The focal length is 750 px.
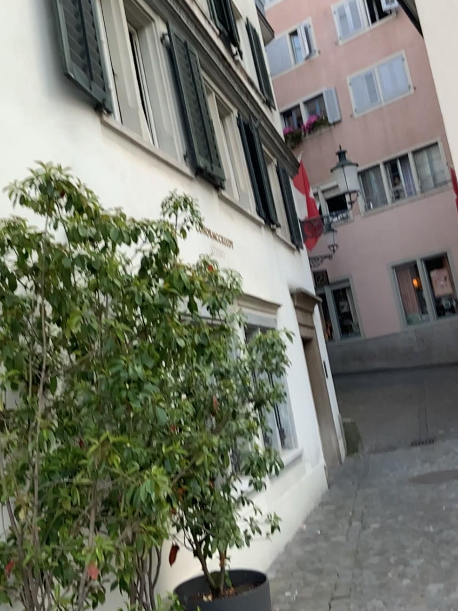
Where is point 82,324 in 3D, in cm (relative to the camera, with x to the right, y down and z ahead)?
(-53, 7, 270)

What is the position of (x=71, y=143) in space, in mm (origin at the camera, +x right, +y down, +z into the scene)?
(-941, -971, 4445)

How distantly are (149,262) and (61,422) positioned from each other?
706 mm

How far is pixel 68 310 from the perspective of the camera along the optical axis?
2.70 metres

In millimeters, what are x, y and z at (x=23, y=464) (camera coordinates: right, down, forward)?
(-770, 594, 2832)

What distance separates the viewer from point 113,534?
2637 mm

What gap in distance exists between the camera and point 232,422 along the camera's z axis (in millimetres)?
3579

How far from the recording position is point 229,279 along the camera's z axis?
3.34m

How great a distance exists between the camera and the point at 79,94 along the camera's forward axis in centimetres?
465

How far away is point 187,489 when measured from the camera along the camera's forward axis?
327 cm

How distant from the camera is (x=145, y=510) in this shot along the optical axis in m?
2.59

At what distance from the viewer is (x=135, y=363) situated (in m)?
2.71

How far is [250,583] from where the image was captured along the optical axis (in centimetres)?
414
